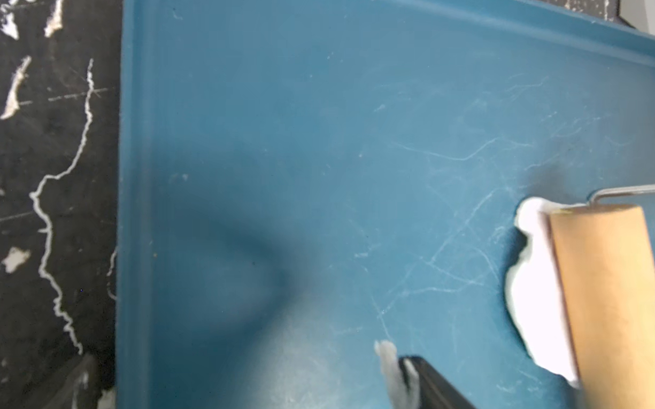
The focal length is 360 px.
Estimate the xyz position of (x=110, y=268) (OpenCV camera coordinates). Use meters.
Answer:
(-0.065, 0.018, 0.098)

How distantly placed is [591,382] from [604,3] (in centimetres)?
21.0

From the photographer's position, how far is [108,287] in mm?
98

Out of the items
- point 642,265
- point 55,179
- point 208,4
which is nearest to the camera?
point 55,179

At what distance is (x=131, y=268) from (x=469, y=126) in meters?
0.153

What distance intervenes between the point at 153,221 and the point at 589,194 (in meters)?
0.226

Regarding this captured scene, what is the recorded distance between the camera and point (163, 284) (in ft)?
0.338

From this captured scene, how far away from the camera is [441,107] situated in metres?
0.170

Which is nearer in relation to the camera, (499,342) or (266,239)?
(266,239)

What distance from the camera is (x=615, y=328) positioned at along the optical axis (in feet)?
0.575

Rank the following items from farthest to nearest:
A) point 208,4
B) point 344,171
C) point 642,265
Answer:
1. point 642,265
2. point 344,171
3. point 208,4

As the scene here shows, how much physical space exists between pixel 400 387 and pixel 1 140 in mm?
125

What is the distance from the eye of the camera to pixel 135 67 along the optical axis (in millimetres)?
97

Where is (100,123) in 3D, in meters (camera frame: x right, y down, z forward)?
(-0.070, -0.023, 0.097)

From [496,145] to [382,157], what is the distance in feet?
0.223

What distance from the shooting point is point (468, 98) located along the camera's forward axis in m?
0.180

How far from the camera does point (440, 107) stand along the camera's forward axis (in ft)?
0.556

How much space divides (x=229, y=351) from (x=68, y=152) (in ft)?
0.250

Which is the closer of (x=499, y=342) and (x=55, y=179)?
(x=55, y=179)

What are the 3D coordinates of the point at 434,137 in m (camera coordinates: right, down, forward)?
(0.044, -0.028, 0.167)

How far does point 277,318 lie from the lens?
0.407ft

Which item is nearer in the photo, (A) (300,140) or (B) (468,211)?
(A) (300,140)

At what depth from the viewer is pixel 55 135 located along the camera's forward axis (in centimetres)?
9.0
